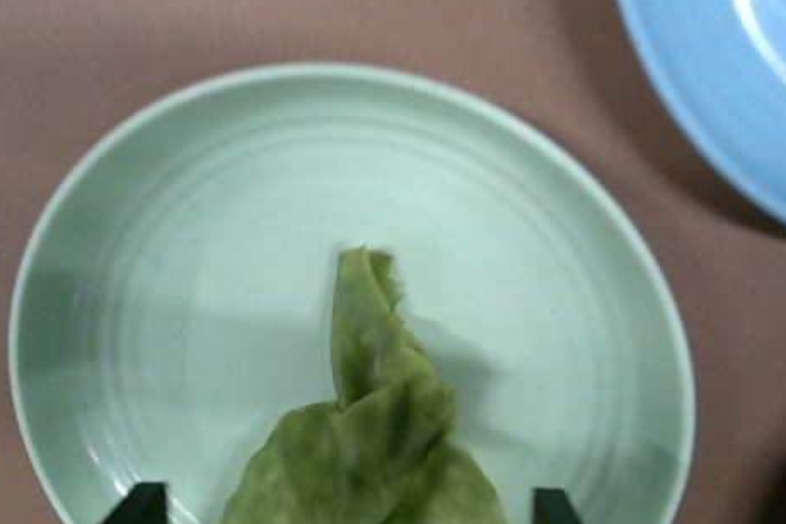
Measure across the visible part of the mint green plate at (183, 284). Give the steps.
Physical size ≈ 18.6 cm
Edges: (11, 369), (691, 369)
Size in the image = 691 - 11 = 680 px
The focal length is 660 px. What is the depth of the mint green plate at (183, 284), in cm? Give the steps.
Distance from the camera = focal length × physical size / size in the image = 660 × 18.6 / 680 = 18.1 cm
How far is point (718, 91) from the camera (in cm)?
14.7
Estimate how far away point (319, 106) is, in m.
0.17
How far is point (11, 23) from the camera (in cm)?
18.9
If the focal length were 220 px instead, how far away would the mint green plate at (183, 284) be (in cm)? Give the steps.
Distance from the camera = focal length × physical size / size in the image = 220 × 18.6 / 680 = 6.0 cm
